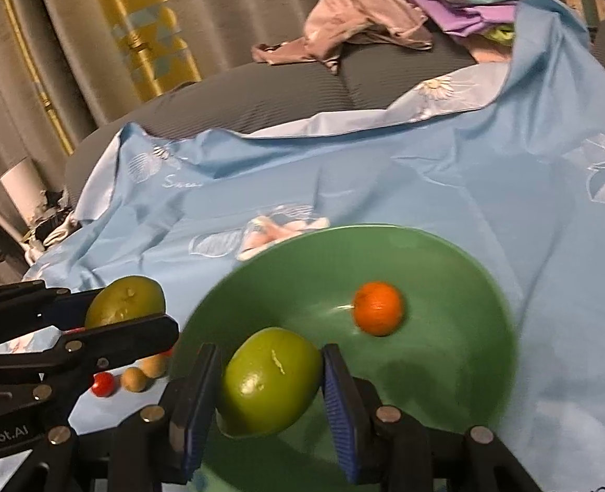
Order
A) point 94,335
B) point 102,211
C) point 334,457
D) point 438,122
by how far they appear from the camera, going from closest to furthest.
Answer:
point 94,335, point 334,457, point 438,122, point 102,211

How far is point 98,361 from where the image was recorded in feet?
0.323

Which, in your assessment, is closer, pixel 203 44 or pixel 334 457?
pixel 334 457

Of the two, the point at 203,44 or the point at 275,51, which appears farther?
the point at 203,44

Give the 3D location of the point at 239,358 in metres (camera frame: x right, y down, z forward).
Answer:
(-0.020, 0.037, 0.099)

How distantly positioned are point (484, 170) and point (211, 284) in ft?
1.350

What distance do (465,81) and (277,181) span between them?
1.237 ft

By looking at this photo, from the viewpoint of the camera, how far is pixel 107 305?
11.9cm

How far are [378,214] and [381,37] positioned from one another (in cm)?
40.4

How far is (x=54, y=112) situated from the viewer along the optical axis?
0.885 m

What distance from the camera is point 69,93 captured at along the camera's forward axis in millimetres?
881

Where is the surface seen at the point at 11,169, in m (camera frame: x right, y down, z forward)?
(-1.141, -0.344, 0.851)

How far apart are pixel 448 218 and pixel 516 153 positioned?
237mm

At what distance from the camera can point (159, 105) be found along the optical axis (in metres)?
0.633

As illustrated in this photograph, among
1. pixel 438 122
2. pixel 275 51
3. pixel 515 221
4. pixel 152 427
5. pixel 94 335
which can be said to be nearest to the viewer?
pixel 152 427

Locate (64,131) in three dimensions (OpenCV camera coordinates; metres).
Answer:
(-0.912, -0.479, 0.943)

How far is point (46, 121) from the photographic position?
954 mm

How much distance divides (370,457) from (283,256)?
0.199m

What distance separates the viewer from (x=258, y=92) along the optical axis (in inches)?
23.14

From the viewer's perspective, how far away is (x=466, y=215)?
340 millimetres

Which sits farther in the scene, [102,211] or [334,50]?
[102,211]

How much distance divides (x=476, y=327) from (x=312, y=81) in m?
0.544

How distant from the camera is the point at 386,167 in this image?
412mm
